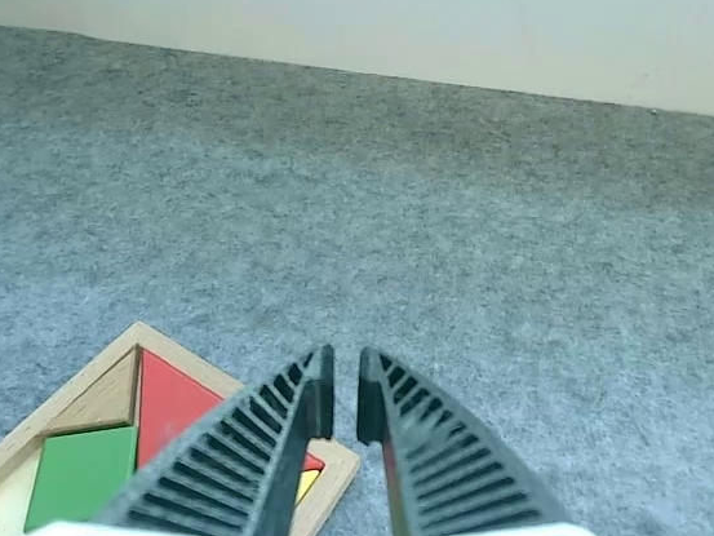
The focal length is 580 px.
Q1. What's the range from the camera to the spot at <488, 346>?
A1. About 0.267 m from the camera.

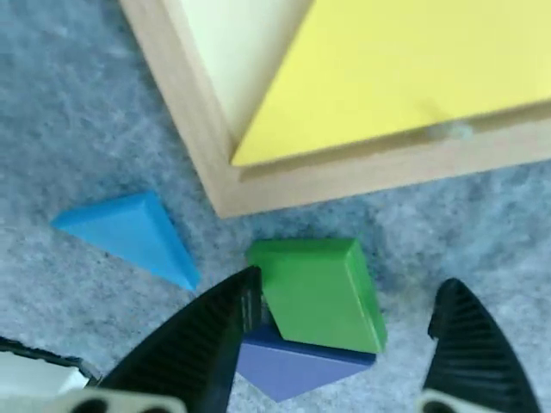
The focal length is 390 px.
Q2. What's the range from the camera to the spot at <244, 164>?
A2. About 0.096 m from the camera.

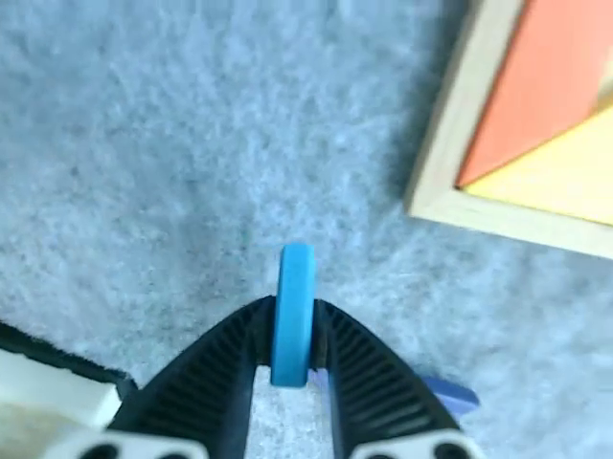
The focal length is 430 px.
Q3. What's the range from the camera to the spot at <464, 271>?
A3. About 0.137 m from the camera.

